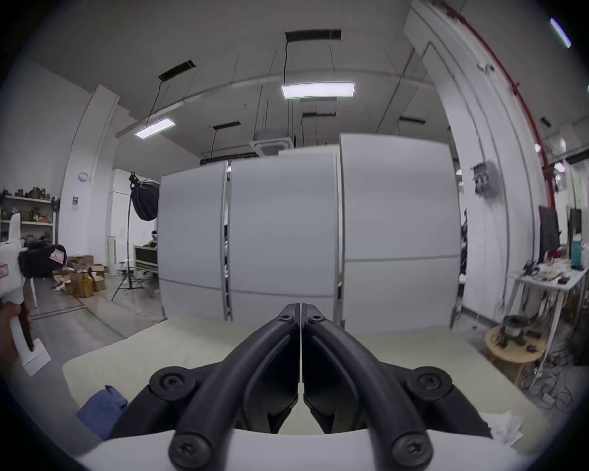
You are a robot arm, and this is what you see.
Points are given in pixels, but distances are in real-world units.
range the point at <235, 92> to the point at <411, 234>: 6.26 m
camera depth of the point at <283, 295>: 1.55 m
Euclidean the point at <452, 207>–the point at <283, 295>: 1.78 m
